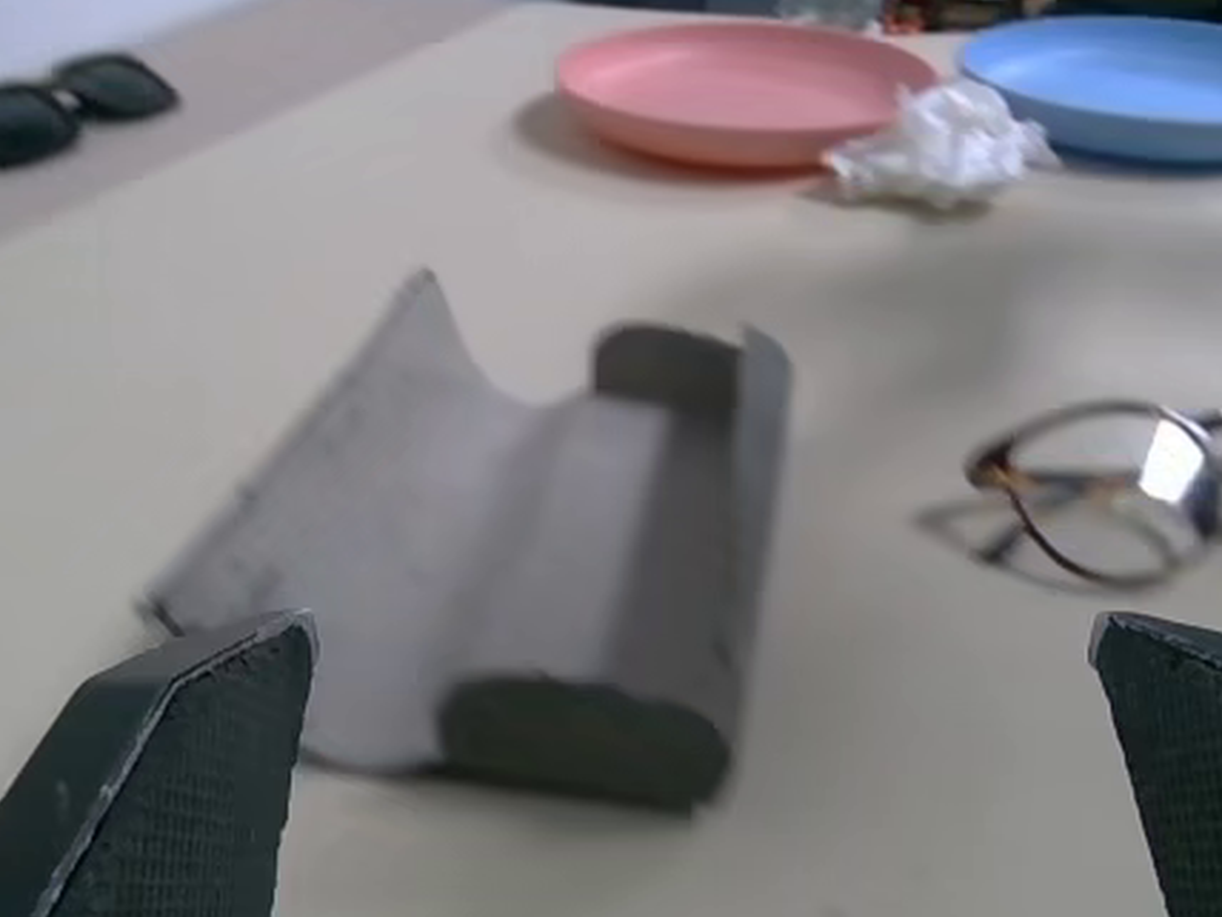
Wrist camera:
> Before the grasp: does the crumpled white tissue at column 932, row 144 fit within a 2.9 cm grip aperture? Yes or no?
no
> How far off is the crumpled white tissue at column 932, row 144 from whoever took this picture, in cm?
46.5
